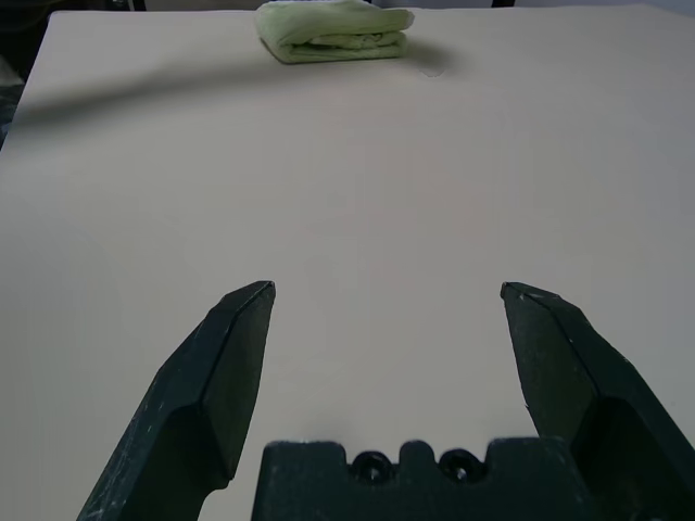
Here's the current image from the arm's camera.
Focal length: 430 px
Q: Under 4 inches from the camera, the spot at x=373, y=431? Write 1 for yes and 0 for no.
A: 0
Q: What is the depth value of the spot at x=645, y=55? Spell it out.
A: twenty-five inches
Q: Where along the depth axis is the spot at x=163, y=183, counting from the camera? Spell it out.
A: eleven inches
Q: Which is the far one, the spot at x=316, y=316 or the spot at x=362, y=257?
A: the spot at x=362, y=257
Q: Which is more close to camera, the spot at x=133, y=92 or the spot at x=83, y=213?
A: the spot at x=83, y=213
